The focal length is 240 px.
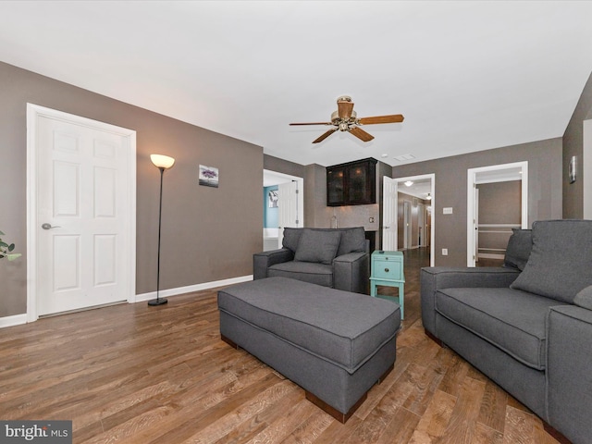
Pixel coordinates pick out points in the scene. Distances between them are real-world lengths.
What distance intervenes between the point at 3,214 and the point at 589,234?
4.46 metres

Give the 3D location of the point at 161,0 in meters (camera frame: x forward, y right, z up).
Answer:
(1.57, -0.89, 1.46)

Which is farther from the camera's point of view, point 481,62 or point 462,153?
point 462,153

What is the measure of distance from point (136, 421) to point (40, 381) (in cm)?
82

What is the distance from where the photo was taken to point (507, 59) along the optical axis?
2.09m

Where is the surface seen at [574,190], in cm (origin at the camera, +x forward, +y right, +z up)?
(301, 353, 40)

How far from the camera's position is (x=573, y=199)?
120 inches

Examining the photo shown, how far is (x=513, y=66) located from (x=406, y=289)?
2734 millimetres

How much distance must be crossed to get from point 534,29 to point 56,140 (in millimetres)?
4322

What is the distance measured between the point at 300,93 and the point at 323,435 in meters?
2.85

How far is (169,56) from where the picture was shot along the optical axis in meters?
2.09

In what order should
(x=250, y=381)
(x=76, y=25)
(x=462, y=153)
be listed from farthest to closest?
(x=462, y=153) → (x=76, y=25) → (x=250, y=381)

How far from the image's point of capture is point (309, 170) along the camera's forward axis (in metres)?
5.56

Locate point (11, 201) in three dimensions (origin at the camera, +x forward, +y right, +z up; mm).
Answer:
(2162, -2588, 189)

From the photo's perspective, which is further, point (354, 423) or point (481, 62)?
point (481, 62)

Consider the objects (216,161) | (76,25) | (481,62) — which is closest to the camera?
(76,25)

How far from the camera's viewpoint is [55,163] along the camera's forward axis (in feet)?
7.96

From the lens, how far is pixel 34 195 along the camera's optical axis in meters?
2.24

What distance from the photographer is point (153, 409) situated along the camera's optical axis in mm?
1198

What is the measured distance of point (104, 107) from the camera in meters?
2.69

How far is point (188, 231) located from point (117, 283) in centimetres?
100

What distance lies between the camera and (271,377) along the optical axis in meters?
1.47

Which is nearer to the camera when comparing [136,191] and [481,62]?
[481,62]
